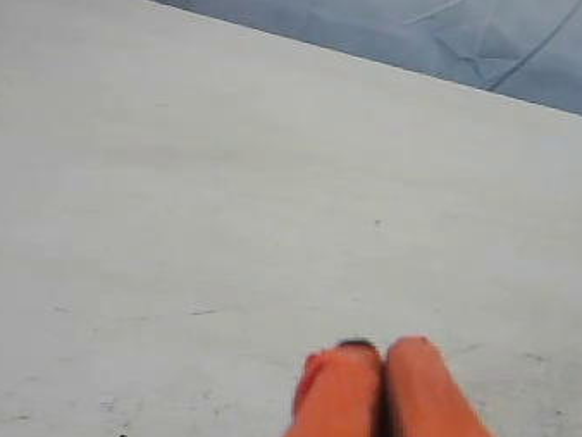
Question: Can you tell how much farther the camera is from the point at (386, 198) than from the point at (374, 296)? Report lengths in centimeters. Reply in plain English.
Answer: About 8.3 centimetres.

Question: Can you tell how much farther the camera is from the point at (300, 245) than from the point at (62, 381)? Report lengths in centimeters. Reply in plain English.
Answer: About 10.8 centimetres.

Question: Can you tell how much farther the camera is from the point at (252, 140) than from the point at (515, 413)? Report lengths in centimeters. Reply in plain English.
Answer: About 15.1 centimetres.

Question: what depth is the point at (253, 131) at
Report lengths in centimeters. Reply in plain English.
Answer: 54.5 centimetres from the camera.

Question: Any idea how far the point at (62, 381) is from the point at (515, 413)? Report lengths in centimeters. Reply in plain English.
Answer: It comes to 19.7 centimetres.

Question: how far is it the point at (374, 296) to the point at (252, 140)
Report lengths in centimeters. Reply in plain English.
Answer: The distance is about 15.2 centimetres.

